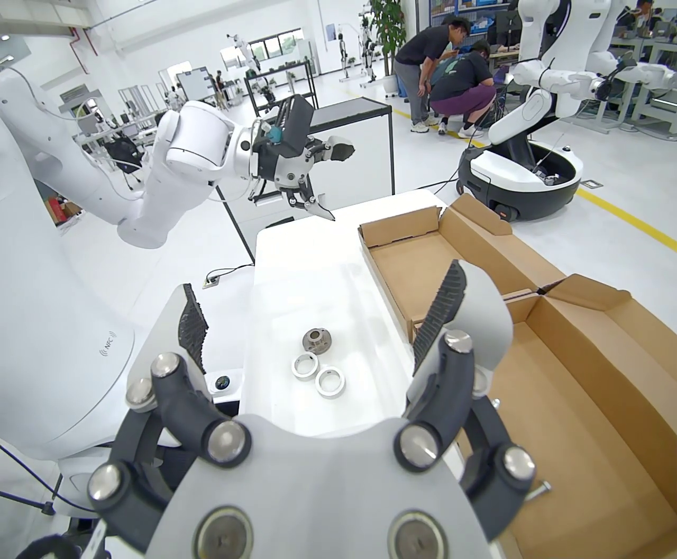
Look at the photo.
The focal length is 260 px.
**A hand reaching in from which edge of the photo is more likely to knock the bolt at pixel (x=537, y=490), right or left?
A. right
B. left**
A. right

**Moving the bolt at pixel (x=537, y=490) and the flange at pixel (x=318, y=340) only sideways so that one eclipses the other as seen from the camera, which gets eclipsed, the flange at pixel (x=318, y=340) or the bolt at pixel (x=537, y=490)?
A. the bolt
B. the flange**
B. the flange

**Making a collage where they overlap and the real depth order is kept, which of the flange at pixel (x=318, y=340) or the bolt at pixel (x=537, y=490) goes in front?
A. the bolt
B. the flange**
A. the bolt

